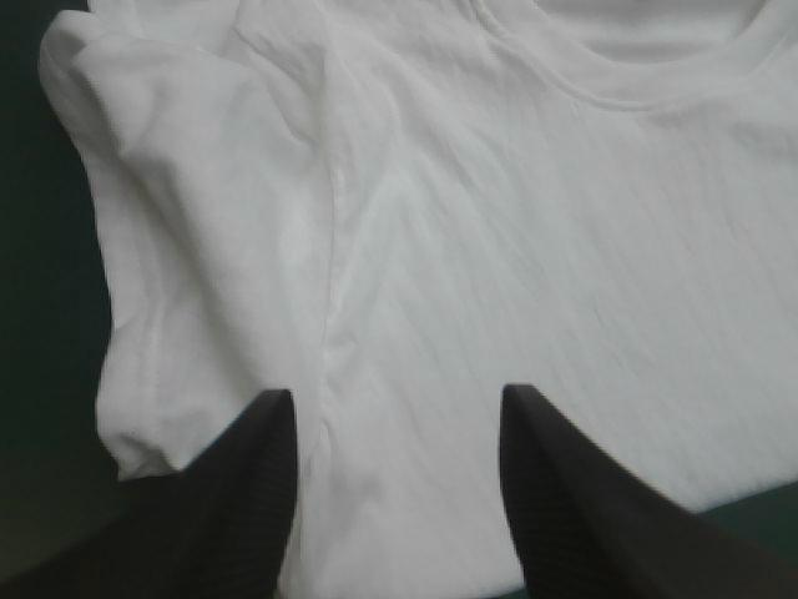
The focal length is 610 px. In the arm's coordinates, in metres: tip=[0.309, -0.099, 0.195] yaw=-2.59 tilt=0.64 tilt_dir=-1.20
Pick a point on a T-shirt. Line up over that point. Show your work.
T-shirt: at (389, 211)
Going straight down, the gripper lands at: (356, 435)
Error right in the image ≈ 0.015 m
Error up in the image ≈ 0.093 m
Image right, in the arm's axes = (cos(yaw), sin(yaw)) = (cos(-2.59), sin(-2.59)) = (-0.852, -0.524)
Image up, in the arm's axes = (-sin(yaw), cos(yaw)) = (0.524, -0.852)
Move = error right × image right + error up × image up = 0.015 × (-0.852, -0.524) + 0.093 × (0.524, -0.852) = (0.036, -0.087) m
Target = tip + move = (0.309, -0.099) + (0.036, -0.087) = (0.345, -0.186) m
Length of the move = √(0.036² + (-0.087)²) = 0.094 m
Lined up before moving (within 0.02 m)? 0.094 ≥ 0.02, so no
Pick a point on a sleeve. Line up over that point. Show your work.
Sleeve: at (201, 144)
Going straight down, the gripper lands at: (356, 435)
Error right in the image ≈ -0.056 m
Error up in the image ≈ 0.099 m
Image right, in the arm's axes = (cos(yaw), sin(yaw)) = (cos(-2.59), sin(-2.59)) = (-0.852, -0.524)
Image up, in the arm's axes = (-sin(yaw), cos(yaw)) = (0.524, -0.852)
Move = error right × image right + error up × image up = -0.056 × (-0.852, -0.524) + 0.099 × (0.524, -0.852) = (0.100, -0.055) m
Target = tip + move = (0.309, -0.099) + (0.100, -0.055) = (0.409, -0.154) m
Length of the move = √(0.100² + (-0.055)²) = 0.114 m
Lined up before moving (within 0.02 m)? 0.114 ≥ 0.02, so no
